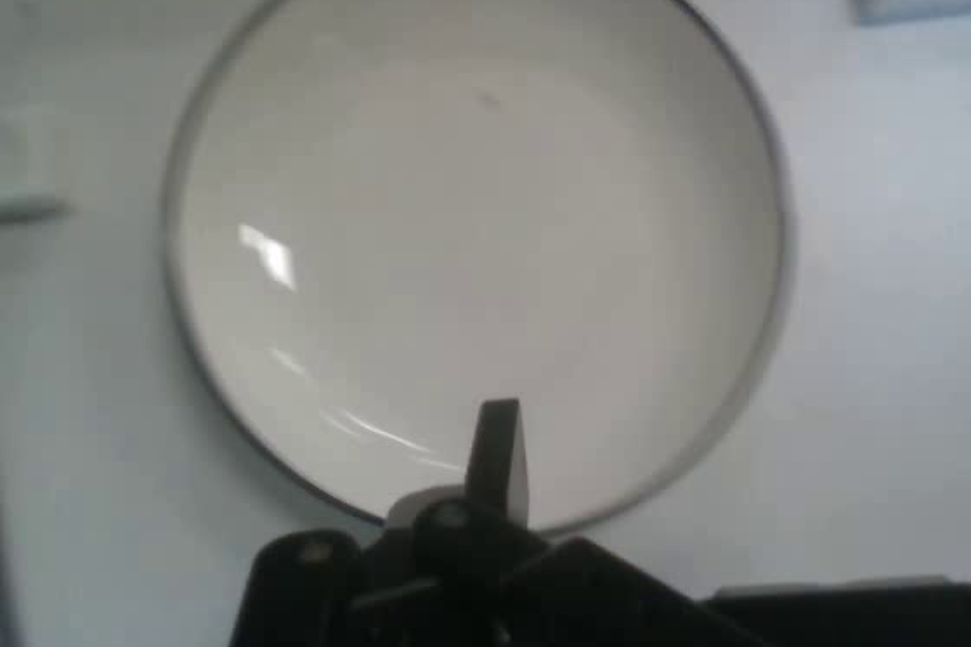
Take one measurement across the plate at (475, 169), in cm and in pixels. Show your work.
Real size ≈ 18.6 cm
Edges: (167, 197), (786, 247)
Apparent size = √((786 − 167)² + (247 − 197)²) = 621 px
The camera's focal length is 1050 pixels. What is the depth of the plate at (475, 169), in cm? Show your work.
Depth = focal length × real size ÷ apparent size = 1050 × 18.6 ÷ 621 = 31.4 cm
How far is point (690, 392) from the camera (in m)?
0.319
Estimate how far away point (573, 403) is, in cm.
32.4
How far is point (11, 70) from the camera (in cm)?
34.5
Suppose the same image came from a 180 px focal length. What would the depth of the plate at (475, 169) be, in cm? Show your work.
Depth = focal length × real size ÷ apparent size = 180 × 18.6 ÷ 621 = 5.4 cm
